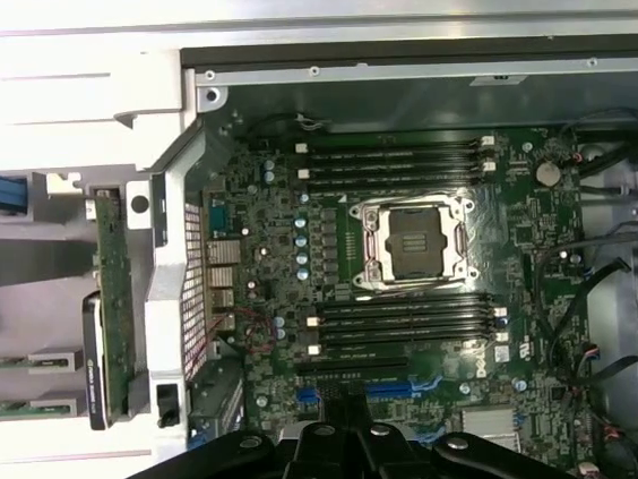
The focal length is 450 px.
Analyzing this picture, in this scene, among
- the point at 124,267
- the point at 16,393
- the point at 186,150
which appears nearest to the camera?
the point at 186,150

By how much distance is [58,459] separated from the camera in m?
0.372

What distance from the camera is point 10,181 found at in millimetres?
321

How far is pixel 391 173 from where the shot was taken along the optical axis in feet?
1.184

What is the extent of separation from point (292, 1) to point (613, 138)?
30.0cm

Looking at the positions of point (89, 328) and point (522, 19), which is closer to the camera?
point (89, 328)

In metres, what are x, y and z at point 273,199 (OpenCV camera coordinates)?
(-0.037, -0.032, 0.360)

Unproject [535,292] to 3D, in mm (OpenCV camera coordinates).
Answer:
(174, 43, 356)

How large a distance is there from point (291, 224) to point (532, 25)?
27.7cm

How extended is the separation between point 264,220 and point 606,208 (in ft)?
0.957

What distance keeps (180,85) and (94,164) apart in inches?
8.19

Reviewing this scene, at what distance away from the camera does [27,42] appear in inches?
14.87

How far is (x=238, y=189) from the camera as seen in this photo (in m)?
0.360

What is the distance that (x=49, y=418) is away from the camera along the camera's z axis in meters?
0.369

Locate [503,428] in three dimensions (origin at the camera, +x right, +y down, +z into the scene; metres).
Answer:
(0.148, 0.152, 0.357)

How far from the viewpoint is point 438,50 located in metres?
0.213

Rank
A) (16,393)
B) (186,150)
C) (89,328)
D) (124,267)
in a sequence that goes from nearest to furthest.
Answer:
(186,150) < (89,328) < (124,267) < (16,393)

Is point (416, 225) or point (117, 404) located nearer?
point (117, 404)

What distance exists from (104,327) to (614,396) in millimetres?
409

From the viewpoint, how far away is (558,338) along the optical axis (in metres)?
0.359

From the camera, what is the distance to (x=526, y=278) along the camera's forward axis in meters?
0.365

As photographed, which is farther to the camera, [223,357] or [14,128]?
[14,128]

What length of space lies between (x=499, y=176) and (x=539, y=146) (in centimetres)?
4.3
